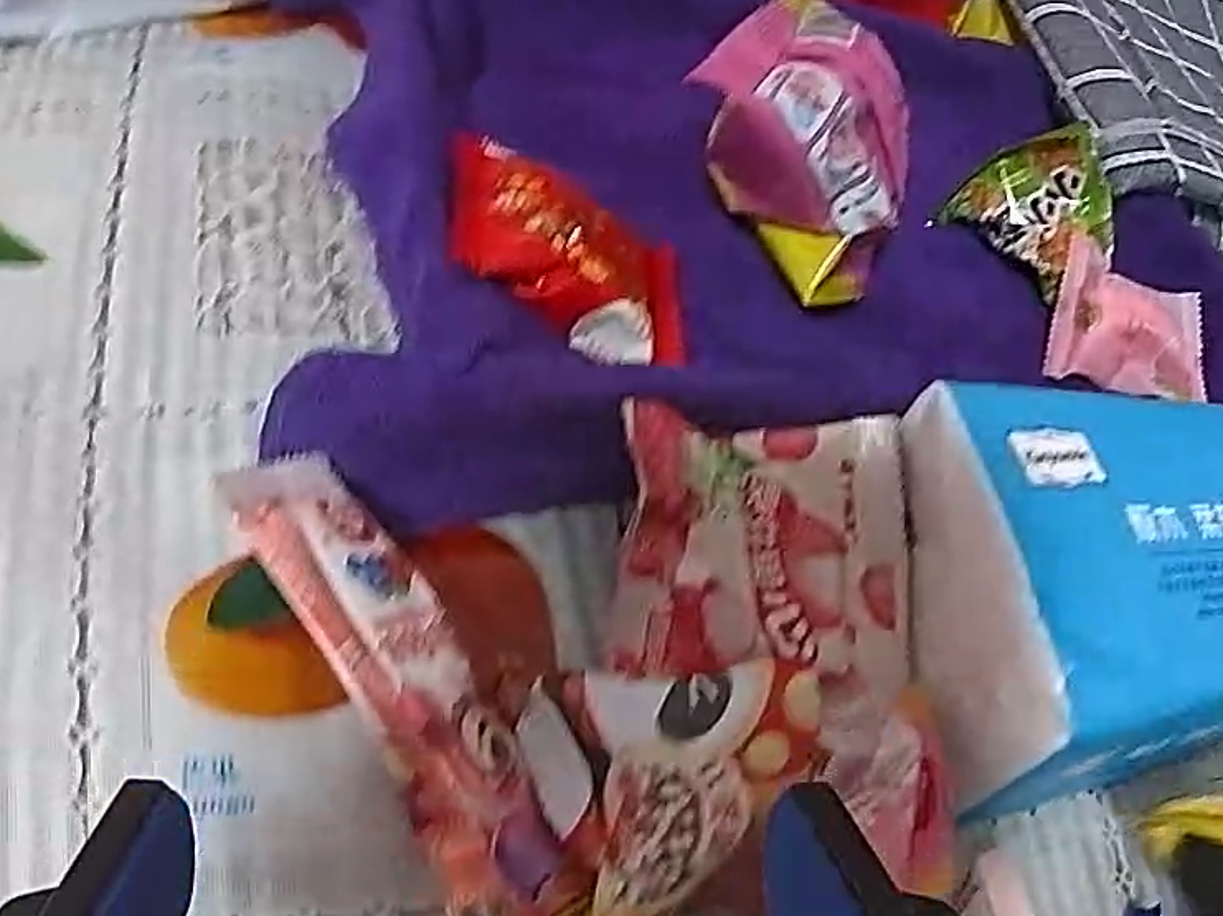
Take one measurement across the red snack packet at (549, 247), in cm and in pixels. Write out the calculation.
Actual size ≈ 7.2 cm
Edge pixels: (453, 178), (682, 343)
Size in pixels = √((682 − 453)² + (343 − 178)²) = 282 px
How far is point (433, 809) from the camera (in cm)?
17.8
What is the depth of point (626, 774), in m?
0.159
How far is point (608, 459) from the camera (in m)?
0.229
